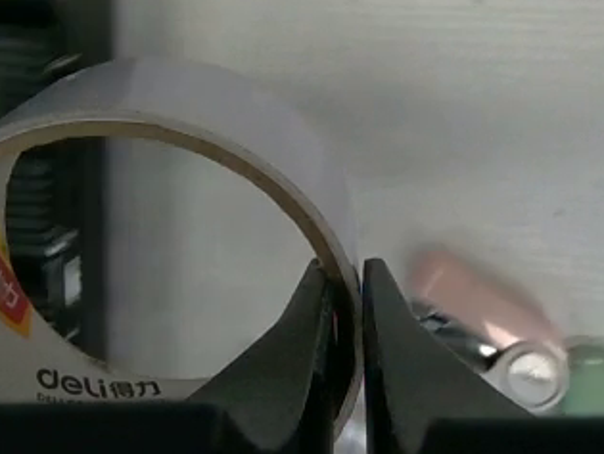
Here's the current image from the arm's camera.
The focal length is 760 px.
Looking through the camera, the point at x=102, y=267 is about 28.1cm away.
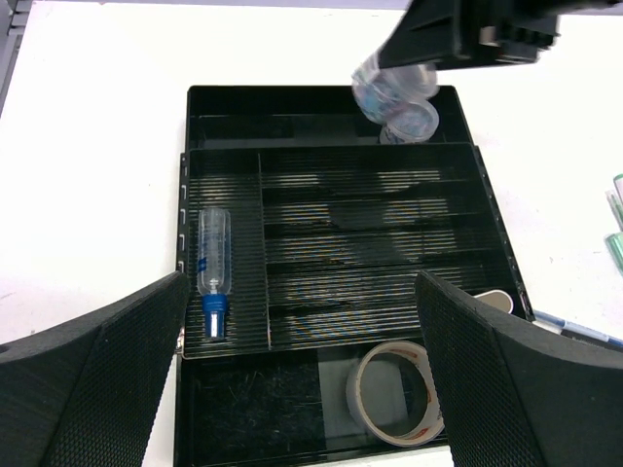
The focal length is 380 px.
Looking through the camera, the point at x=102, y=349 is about 9.2cm away.
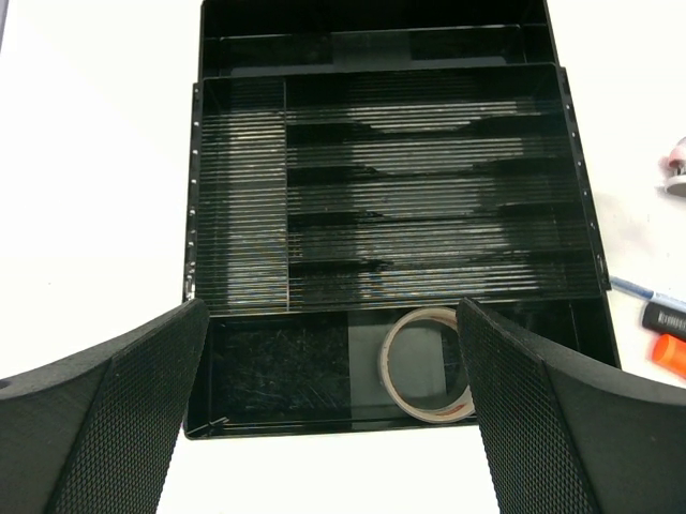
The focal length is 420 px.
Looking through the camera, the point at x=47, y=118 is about 41.1cm away.
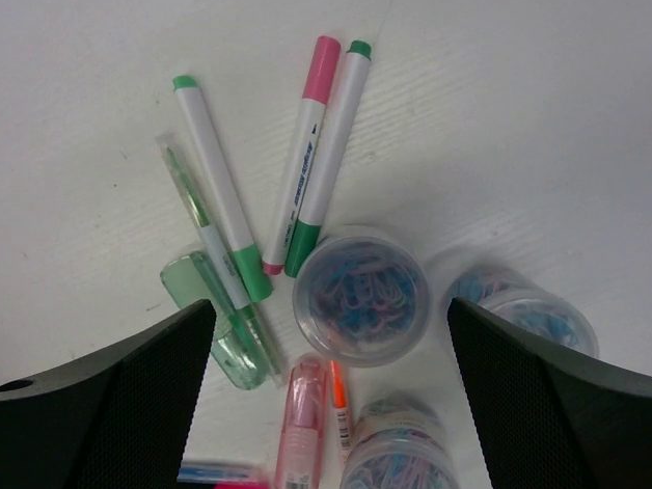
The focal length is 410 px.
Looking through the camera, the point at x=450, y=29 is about 19.8cm away.
